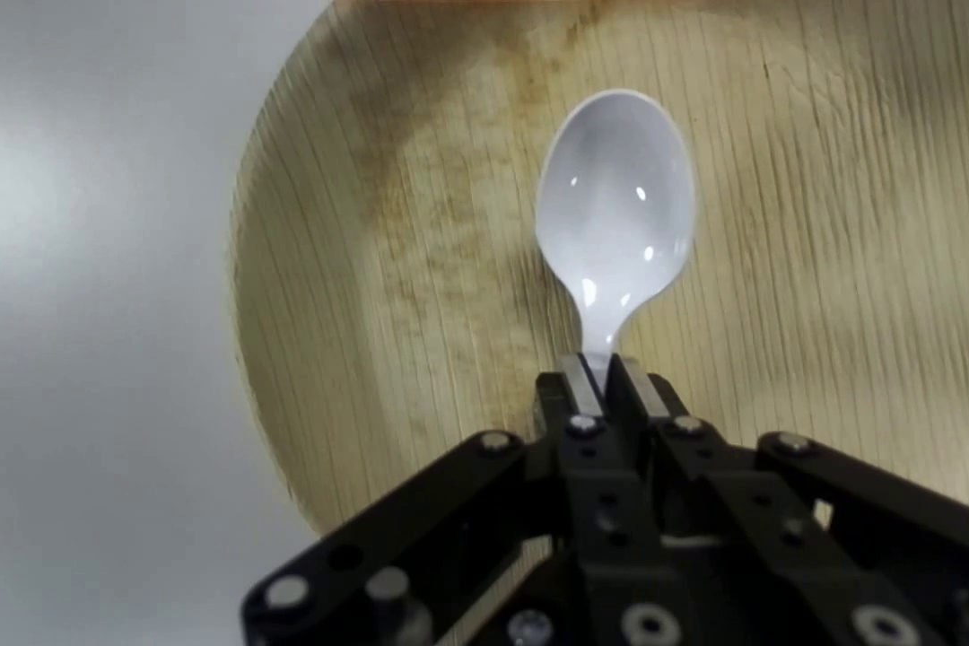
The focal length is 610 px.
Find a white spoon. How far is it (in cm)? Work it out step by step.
Location: (618, 198)
Opposite edges: (615, 90), (615, 343)
Size in the image = 343 - 90 = 253 px
Actual size: about 6.6 cm
Distance from the camera = focal length * actual size / size in the image = 610 * 6.6 / 253 = 15.9 cm
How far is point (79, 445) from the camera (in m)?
0.272
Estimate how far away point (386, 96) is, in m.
0.174
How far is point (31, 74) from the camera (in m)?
0.222
